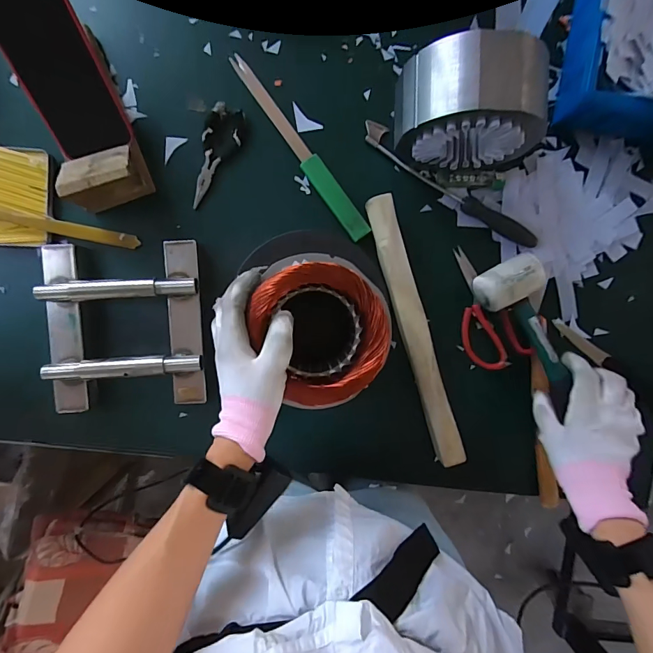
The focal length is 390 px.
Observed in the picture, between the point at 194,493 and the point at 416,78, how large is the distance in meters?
0.427

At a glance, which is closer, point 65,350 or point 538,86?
point 538,86

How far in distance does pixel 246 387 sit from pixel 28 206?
37.6 centimetres

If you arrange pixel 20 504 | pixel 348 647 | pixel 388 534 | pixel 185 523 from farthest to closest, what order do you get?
pixel 20 504 → pixel 388 534 → pixel 185 523 → pixel 348 647

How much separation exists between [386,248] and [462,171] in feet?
0.468

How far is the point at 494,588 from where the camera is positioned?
4.196 ft

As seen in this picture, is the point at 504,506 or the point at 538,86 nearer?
the point at 538,86

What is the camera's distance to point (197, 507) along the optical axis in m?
0.300

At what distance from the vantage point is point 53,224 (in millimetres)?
466

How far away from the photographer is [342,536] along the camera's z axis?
349 millimetres

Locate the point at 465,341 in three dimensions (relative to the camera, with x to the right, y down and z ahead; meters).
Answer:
(0.179, 0.019, 0.499)

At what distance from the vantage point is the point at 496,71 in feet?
1.127

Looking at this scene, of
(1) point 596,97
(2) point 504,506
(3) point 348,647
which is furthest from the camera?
(2) point 504,506

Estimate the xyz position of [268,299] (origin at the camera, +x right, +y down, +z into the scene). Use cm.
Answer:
(-5.4, -2.5, 36.1)

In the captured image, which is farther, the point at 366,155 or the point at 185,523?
the point at 366,155

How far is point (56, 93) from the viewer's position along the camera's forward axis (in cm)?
43.6

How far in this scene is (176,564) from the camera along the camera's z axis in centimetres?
28.3

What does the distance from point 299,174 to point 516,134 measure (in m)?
0.243

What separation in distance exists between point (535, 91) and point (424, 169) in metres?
0.141

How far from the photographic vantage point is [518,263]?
1.449 ft

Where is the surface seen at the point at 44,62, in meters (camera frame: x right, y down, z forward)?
(-0.305, -0.286, 0.420)

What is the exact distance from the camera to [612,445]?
0.377 metres

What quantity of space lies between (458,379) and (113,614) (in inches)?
20.59
